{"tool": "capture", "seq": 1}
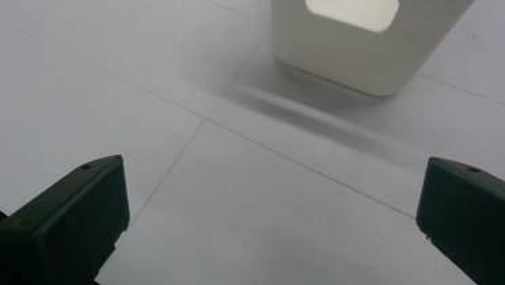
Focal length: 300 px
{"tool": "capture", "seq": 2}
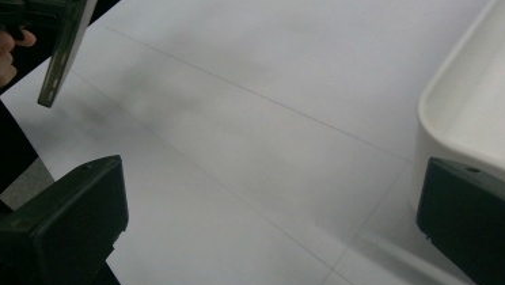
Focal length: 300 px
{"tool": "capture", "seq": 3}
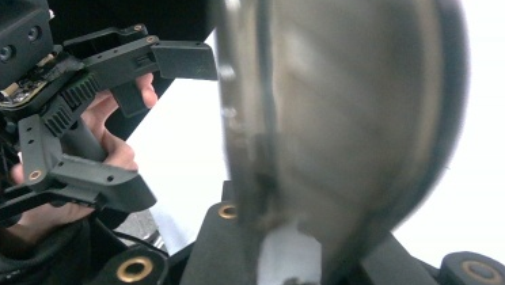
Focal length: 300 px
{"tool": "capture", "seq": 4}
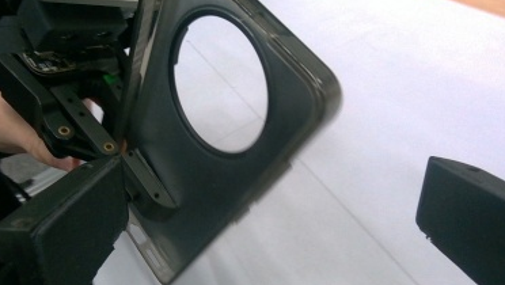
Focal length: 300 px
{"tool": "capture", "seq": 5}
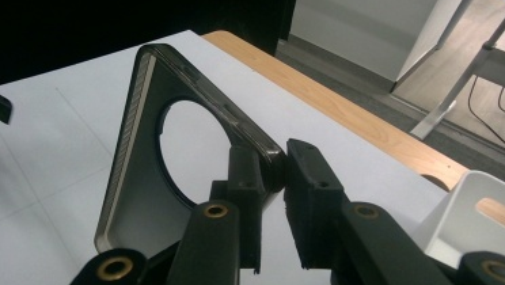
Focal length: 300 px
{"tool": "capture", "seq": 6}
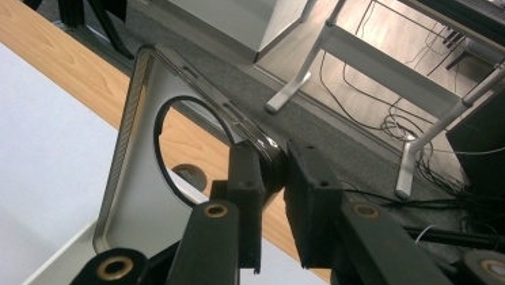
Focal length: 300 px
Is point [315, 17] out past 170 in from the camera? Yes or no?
no
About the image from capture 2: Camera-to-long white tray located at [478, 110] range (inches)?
8.3
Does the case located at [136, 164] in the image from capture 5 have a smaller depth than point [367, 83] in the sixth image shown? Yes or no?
yes
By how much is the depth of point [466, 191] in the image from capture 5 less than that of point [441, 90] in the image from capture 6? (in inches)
45.7
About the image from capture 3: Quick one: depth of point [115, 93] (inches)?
7.8
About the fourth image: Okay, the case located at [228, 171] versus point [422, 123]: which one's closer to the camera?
case located at [228, 171]
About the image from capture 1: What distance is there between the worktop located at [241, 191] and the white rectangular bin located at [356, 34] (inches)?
4.0
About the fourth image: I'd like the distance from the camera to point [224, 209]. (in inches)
5.0
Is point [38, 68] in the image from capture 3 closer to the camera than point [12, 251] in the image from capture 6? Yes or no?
yes
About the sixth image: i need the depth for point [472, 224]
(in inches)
56.1
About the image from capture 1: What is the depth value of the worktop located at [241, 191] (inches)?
6.6
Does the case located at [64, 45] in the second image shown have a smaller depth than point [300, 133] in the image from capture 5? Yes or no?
yes
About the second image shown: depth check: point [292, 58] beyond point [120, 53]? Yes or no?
no
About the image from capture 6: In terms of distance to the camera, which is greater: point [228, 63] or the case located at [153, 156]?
point [228, 63]
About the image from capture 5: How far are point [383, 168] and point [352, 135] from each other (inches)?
2.8
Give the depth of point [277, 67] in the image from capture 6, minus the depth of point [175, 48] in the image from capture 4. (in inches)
68.2
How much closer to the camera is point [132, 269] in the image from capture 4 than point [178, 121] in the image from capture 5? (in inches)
8.0
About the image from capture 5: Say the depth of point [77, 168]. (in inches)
14.0
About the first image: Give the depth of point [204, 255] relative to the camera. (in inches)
6.1
